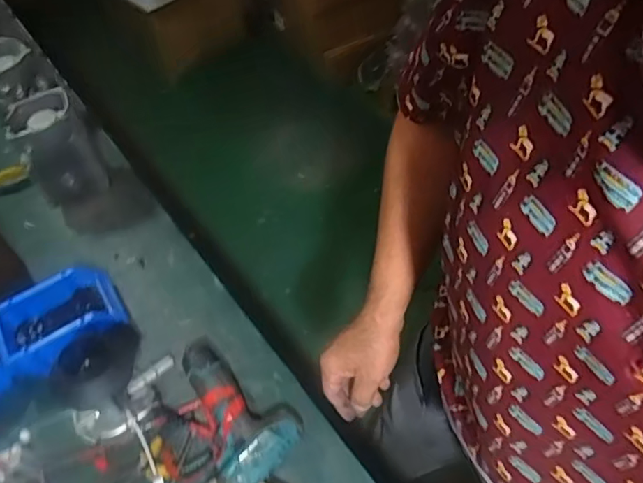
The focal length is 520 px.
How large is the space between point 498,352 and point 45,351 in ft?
2.230

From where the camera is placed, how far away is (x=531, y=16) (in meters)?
0.234

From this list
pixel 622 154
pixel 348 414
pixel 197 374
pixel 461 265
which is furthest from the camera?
pixel 197 374

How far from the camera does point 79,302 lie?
2.823 ft

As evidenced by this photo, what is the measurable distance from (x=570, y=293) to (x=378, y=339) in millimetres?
329

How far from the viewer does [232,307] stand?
863 millimetres

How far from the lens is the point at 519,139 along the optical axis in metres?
0.256

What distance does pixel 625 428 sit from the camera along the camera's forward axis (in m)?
0.269

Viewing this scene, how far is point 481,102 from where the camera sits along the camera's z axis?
27.2 cm

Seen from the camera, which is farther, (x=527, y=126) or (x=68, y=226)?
(x=68, y=226)

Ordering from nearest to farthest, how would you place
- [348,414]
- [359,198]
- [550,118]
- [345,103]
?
1. [550,118]
2. [348,414]
3. [359,198]
4. [345,103]

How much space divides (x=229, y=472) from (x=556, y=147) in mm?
574

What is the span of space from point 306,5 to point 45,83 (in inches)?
57.66

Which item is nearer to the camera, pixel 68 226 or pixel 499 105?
pixel 499 105

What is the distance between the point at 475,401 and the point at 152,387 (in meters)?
0.536

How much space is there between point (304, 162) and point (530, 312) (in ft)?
7.109

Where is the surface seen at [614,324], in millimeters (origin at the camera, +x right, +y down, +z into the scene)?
(127, 36, 243)

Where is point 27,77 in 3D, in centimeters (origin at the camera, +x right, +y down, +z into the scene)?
(-61.6, -34.2, 102.0)

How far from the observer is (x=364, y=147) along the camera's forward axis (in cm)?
238.3

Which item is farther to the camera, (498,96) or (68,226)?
(68,226)

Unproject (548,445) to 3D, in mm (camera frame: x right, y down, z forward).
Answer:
(134, 122, 330)

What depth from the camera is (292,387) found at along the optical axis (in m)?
0.767

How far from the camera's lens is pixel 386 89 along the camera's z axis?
2.292 m
